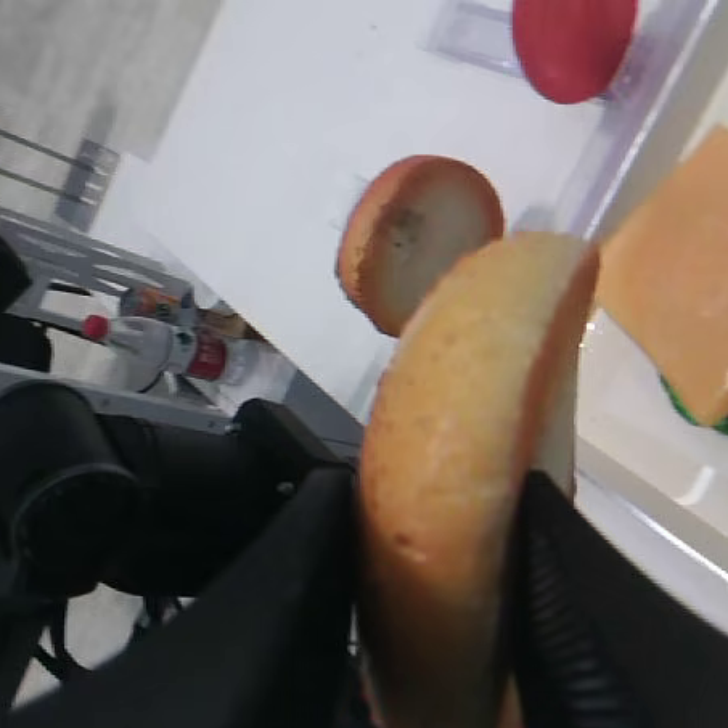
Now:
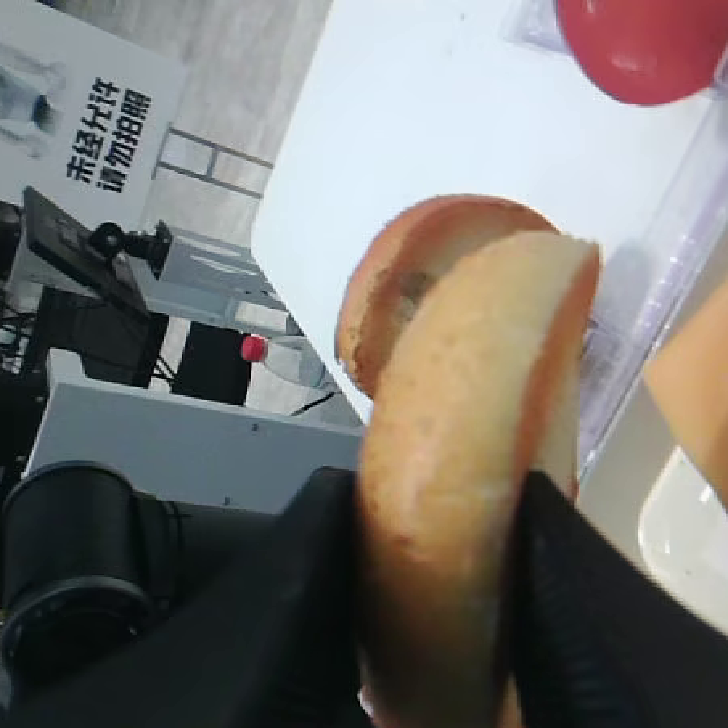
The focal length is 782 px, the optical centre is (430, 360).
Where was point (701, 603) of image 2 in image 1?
[600, 439]
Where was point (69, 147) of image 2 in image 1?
out of view
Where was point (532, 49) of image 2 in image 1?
[444, 57]
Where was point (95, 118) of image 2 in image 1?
out of view
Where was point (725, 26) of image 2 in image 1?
[615, 55]
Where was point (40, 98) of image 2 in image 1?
out of view
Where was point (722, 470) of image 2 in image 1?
[636, 326]
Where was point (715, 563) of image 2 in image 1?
[609, 412]
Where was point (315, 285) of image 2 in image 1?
[224, 246]
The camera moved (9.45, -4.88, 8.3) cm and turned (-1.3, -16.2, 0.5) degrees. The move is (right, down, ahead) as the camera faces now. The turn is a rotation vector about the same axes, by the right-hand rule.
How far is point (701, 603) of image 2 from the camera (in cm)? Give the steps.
Same point in image 1: (600, 439)
Lens distortion: small
Corrected for the turn = (600, 439) rotated by (1.3, 16.2, -0.5) degrees = (854, 426)
Parallax in y = 426 - 603 = -177 px
Pixels from centre = 426 - 360 = 66 px
Depth = (focal length × move down - pixels from centre × move ahead) / parallax = (782 × (-4.88) - 66 × 8.3) / (-177) = (-3816.16 - 547.8) / (-177) = -4363.96 / (-177) = 24.7 cm
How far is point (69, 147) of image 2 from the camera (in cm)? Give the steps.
Same point in image 1: out of view, so can't triangulate
Depth ≈ 246.5 cm
